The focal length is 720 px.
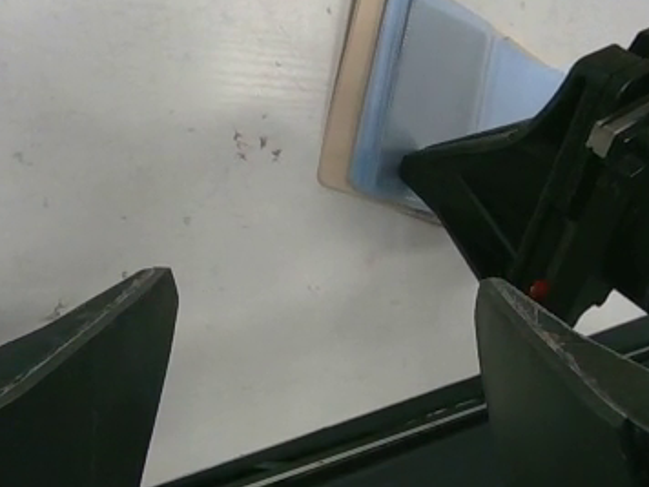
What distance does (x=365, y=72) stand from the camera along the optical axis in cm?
30.4

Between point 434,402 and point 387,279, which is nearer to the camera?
point 387,279

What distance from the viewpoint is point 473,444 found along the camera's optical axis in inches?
14.49

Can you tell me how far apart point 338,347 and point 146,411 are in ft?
0.57

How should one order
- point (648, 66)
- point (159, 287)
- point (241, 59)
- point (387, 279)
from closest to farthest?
point (159, 287) < point (648, 66) < point (241, 59) < point (387, 279)

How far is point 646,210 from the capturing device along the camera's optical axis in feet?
0.70

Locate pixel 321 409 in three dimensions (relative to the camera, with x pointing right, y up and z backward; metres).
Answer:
(-0.001, -0.068, -0.301)

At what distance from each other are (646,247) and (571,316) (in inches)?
1.40

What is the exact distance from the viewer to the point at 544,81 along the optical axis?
375 mm

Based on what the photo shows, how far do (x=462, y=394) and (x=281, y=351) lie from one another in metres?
0.12

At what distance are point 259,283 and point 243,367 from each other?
0.105 ft

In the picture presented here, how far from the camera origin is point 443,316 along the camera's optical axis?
348 millimetres

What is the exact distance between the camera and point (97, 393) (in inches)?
4.30

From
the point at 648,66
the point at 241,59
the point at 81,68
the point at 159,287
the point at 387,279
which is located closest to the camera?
the point at 159,287

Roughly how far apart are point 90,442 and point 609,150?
0.509 ft

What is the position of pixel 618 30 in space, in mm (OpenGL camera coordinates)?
(189, 136, -445)

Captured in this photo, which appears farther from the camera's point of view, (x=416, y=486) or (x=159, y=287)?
(x=416, y=486)

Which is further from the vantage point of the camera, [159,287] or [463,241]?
[463,241]

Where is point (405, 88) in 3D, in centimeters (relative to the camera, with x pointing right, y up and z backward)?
(3.5, 6.7, -30.8)

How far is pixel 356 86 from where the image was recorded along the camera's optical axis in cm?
30.2

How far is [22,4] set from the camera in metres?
0.21

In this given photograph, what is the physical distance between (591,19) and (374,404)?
0.886 feet

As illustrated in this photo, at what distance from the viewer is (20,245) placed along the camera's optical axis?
21.9 centimetres
